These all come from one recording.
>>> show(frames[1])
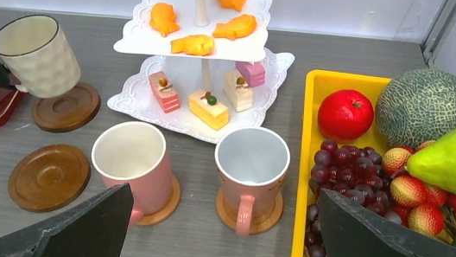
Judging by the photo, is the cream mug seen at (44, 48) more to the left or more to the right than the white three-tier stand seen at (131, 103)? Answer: Left
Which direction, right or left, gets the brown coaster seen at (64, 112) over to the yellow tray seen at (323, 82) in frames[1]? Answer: Right
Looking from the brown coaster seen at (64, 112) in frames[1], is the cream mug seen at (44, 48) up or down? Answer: Up
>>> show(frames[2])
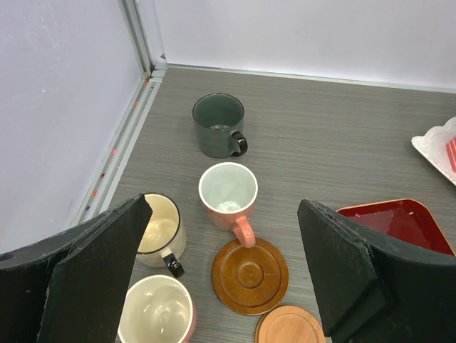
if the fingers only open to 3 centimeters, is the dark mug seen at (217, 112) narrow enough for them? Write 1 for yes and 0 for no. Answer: 0
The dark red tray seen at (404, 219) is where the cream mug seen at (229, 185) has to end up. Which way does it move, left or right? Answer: Right
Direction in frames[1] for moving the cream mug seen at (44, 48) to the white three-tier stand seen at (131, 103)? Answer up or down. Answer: Down
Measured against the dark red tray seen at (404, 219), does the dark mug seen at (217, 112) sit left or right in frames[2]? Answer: Left
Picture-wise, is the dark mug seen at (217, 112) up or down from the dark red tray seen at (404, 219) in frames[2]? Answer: Up
